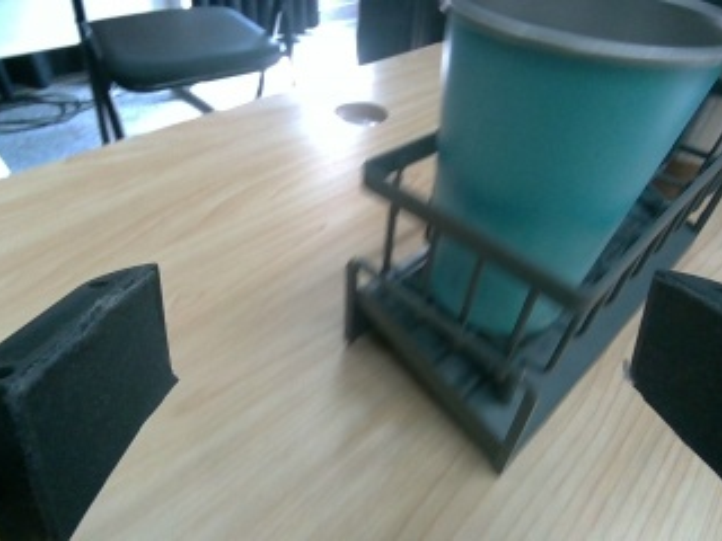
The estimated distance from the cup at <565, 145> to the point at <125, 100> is 2053 millimetres.
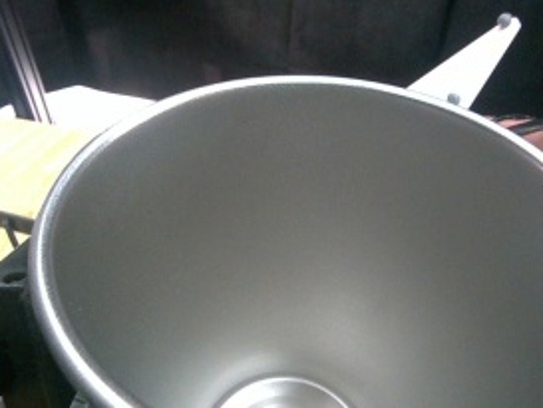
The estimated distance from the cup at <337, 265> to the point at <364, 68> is 1048 millimetres.
